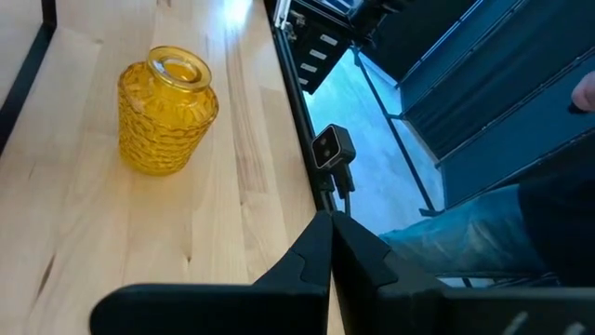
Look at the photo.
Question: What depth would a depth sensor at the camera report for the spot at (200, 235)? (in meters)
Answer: The depth is 0.258 m.

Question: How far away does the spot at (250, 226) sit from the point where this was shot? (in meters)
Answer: I'd say 0.290 m.

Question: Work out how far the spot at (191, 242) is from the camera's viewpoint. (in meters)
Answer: About 0.250 m from the camera.

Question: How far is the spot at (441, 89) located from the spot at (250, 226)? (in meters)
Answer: It's about 2.613 m.

